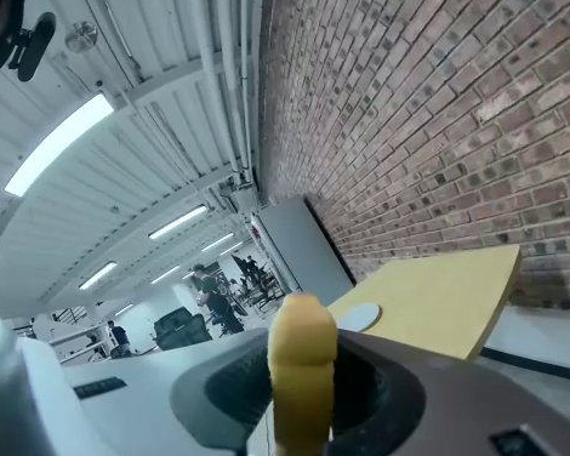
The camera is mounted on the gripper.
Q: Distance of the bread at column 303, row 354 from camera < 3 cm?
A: no
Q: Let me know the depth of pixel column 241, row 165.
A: It's 3.027 m away.
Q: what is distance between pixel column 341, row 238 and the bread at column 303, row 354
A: approx 1.739 m
